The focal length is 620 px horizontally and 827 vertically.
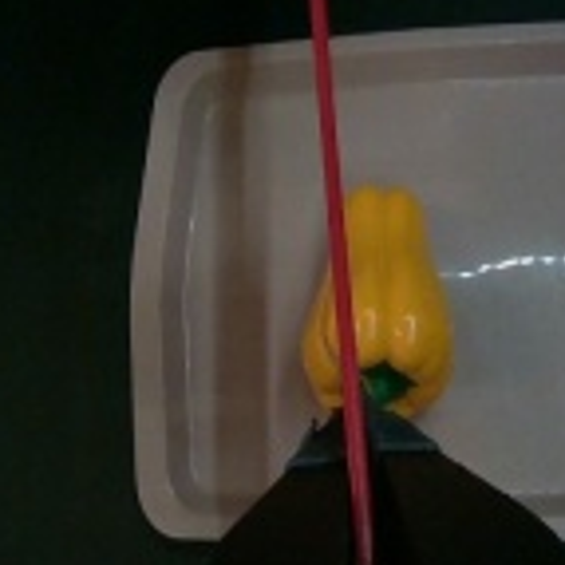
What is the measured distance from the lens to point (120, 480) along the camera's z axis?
25.4 centimetres

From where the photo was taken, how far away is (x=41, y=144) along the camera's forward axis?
1.011 ft

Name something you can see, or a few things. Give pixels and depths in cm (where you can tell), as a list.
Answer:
- yellow squash (381,298)
- white tray (219,337): 26.3 cm

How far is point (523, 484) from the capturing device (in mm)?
225

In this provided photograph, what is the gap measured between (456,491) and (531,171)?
0.190 m

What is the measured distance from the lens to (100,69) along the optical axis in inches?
12.40

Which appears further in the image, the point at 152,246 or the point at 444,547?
the point at 152,246

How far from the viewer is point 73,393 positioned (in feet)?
0.881

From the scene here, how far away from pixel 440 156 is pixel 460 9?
57 mm

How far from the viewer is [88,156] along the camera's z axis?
302 mm

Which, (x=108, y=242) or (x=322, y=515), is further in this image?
(x=108, y=242)

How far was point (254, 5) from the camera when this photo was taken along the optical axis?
1.016 ft

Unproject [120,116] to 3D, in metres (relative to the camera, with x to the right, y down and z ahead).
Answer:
(-0.076, -0.058, 0.305)

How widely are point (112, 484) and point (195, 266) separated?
7.6 centimetres

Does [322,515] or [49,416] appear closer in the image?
[322,515]

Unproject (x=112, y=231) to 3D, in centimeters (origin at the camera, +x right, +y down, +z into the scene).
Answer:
(-7.6, -1.7, 28.8)

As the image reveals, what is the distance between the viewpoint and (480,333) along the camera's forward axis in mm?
247

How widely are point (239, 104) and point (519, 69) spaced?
0.406 feet
